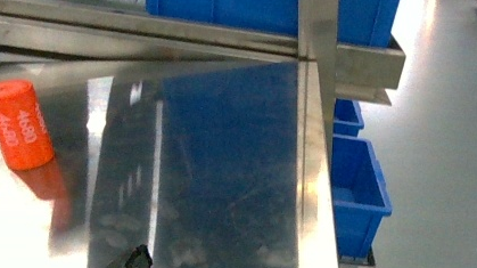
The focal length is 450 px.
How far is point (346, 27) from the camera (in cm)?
82.3
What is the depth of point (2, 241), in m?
0.378
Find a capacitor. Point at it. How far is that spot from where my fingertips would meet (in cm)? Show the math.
Where the fingertips would meet: pixel (328, 257), depth ≈ 10.1 cm
Capacitor: pixel (17, 124), depth ≈ 44.8 cm
Ahead = object depth - fingertip depth = 44.8 - 10.1 = 34.7 cm
Right of the fingertips ≈ -27.9 cm
Down from the fingertips ≈ -5.3 cm
Total distance = √(ahead² + right² + down²) = √(34.7² + (-27.9)² + (-5.3)²) = 44.8 cm
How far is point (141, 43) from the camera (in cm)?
77.3
